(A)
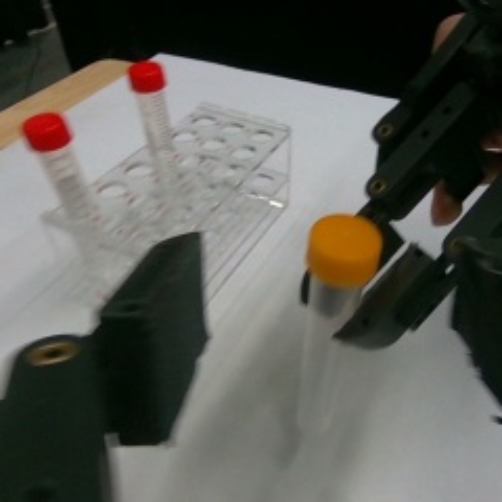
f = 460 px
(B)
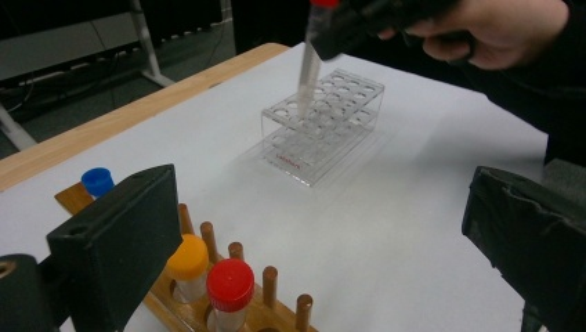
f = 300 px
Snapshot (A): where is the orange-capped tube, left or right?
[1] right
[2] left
1
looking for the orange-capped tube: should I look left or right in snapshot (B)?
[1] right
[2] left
2
